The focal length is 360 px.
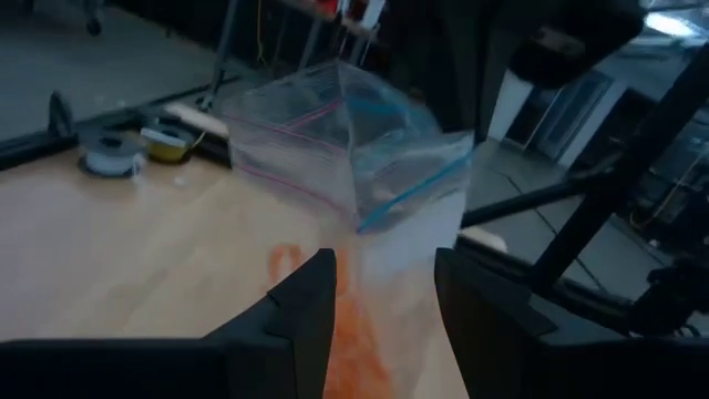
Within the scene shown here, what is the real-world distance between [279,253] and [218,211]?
0.103 metres

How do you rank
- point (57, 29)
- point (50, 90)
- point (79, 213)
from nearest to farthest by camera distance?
point (79, 213), point (50, 90), point (57, 29)

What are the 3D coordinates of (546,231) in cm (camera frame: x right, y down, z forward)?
(179.1, 26.7, 336.5)

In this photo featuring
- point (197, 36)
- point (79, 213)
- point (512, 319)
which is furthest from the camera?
point (197, 36)

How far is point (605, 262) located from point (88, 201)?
383.2 cm

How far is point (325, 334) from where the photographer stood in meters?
0.086

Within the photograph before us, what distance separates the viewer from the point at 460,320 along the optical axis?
0.285 feet

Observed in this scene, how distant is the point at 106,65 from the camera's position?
8.772ft

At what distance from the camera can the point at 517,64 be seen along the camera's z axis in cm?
22.0

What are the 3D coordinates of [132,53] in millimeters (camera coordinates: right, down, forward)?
(-1989, -1320, 3144)

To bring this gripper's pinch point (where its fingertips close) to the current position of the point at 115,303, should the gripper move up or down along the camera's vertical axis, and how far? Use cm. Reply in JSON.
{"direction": "down", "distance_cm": 6.5}

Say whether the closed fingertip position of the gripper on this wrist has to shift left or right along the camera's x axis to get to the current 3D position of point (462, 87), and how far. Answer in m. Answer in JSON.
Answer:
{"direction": "right", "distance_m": 0.034}

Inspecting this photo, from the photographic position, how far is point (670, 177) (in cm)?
428.3

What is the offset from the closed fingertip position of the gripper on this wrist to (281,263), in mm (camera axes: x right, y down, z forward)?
(-99, 52, 315)

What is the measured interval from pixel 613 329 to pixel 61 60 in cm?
329.5

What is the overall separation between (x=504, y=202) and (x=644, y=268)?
13.018 ft

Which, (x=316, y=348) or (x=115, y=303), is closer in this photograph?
(x=316, y=348)

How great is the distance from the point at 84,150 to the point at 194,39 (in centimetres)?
425.3

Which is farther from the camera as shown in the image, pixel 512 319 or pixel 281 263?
pixel 281 263

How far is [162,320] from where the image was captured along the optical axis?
11.79 inches

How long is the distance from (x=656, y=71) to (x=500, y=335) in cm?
580.2

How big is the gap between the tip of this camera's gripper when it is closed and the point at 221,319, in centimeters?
26.6

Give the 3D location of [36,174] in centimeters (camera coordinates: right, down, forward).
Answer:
(-35.3, -3.1, 39.0)

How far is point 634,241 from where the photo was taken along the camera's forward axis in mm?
4242

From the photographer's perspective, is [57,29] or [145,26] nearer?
[57,29]

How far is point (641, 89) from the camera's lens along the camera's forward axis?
4402mm

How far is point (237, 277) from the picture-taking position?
1.236 ft
